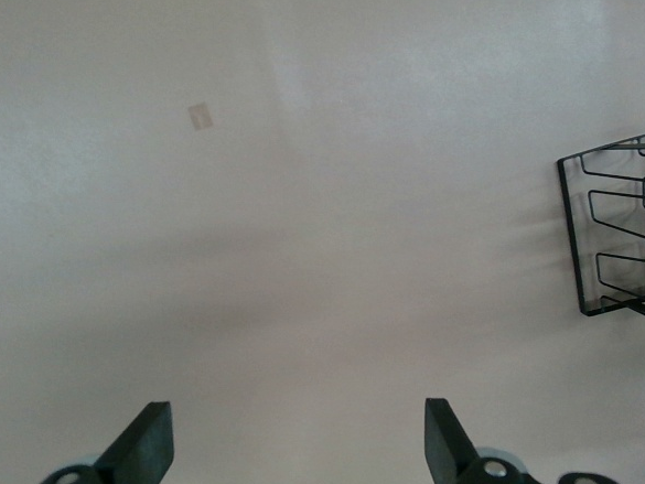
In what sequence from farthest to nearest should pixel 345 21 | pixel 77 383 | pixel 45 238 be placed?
pixel 77 383
pixel 45 238
pixel 345 21

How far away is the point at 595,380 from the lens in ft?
2.040

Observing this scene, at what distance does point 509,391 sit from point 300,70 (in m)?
0.538

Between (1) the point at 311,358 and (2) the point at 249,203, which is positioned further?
(1) the point at 311,358

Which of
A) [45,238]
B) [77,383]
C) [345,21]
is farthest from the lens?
[77,383]

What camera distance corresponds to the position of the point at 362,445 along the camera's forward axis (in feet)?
2.085

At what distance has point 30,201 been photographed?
1.809 feet

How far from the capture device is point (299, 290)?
584mm

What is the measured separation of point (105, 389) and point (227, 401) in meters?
0.175

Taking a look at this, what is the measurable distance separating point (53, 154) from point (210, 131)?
0.200 meters

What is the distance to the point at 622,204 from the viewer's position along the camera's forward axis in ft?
1.859

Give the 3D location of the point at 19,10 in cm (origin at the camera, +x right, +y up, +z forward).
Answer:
(-35.5, 27.1, 50.5)

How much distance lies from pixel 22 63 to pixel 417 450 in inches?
29.25

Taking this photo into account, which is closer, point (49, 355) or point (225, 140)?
point (225, 140)

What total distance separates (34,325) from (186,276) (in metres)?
0.225

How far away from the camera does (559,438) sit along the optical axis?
64.1 centimetres

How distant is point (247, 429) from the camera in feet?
2.053

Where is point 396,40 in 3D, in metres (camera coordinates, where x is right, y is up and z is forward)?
(0.090, 0.246, 0.521)

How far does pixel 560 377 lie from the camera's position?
2.033 feet

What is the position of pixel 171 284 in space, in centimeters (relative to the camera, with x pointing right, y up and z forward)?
(-20.4, -5.8, 57.9)

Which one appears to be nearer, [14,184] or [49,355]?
[14,184]

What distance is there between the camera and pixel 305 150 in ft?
1.792

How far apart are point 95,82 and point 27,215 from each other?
0.195 meters
